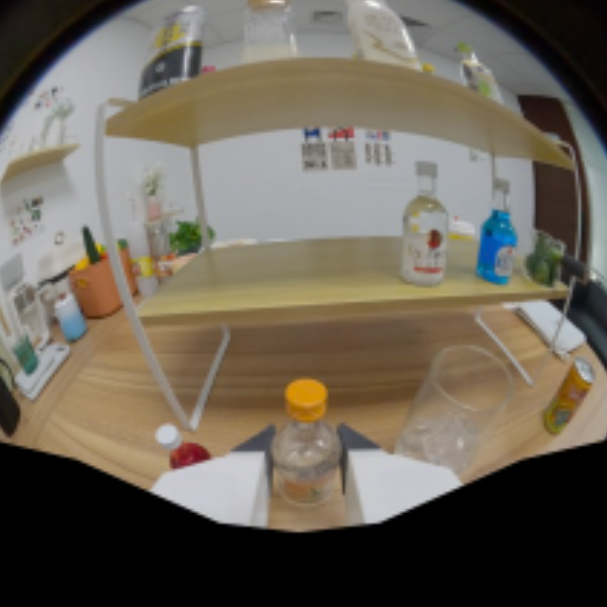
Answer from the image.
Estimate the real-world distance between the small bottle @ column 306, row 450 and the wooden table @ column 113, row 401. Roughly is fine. 349 mm
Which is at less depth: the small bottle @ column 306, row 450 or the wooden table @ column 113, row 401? the small bottle
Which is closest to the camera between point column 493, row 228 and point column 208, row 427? point column 493, row 228
